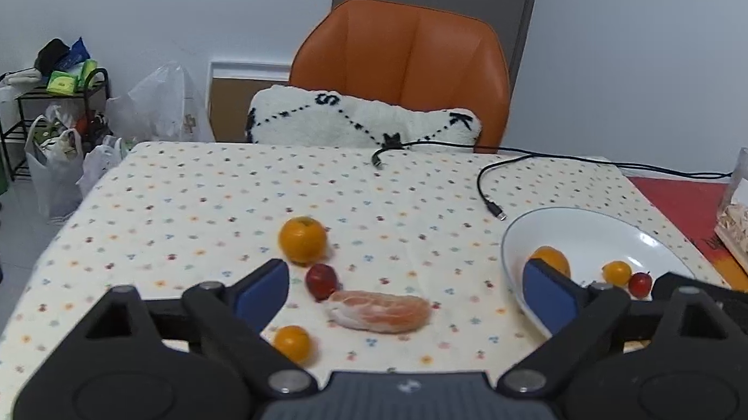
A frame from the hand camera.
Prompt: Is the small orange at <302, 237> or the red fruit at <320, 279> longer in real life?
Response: small orange

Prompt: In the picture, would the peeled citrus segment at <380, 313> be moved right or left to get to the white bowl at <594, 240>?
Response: right

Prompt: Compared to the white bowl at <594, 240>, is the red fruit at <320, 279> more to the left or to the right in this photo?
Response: left

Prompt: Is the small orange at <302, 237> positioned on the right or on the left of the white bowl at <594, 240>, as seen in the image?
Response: left

